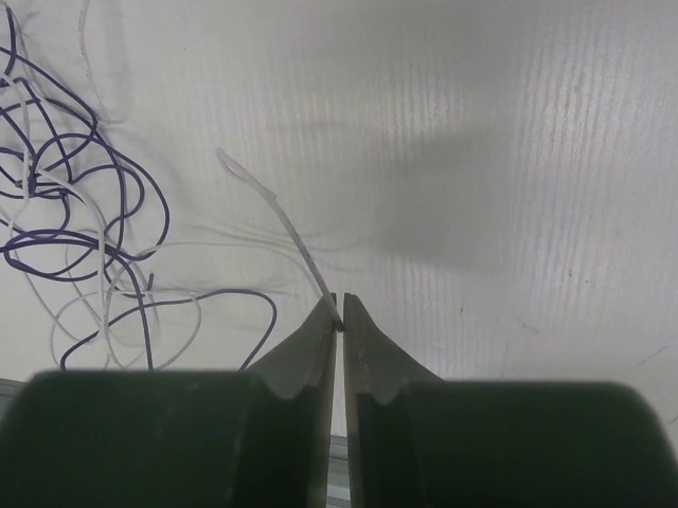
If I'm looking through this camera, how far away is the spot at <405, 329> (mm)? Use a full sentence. The spot at <405, 329> sits 203 millimetres from the camera.
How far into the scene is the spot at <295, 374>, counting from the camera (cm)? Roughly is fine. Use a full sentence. The spot at <295, 374> appears at a camera distance of 8 centimetres.
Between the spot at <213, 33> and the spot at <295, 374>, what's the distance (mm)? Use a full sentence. A string stretched from the spot at <213, 33> to the spot at <295, 374> would measure 164 millimetres.
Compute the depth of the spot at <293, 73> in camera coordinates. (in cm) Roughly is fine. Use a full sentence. Looking through the camera, the spot at <293, 73> is about 18 centimetres away.
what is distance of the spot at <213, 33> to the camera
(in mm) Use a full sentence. In this image, the depth of the spot at <213, 33> is roughly 179 millimetres.
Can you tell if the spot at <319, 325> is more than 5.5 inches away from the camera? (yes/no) No
